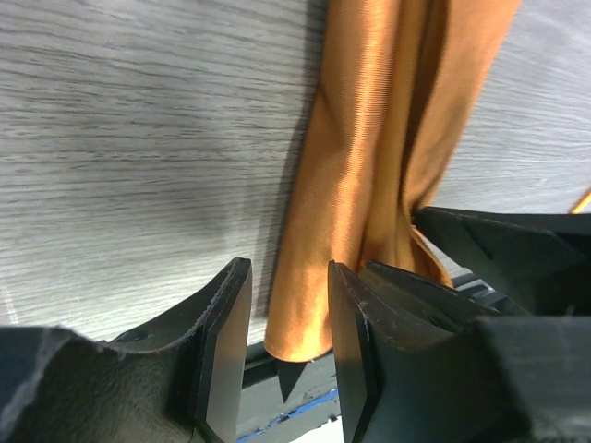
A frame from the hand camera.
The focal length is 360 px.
left or right for the cloth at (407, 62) -> Pretty sure it's right.
How much further along its pointing direction must the tool tip go to reach the level of the cloth? No need to be exact. -> 5 cm.
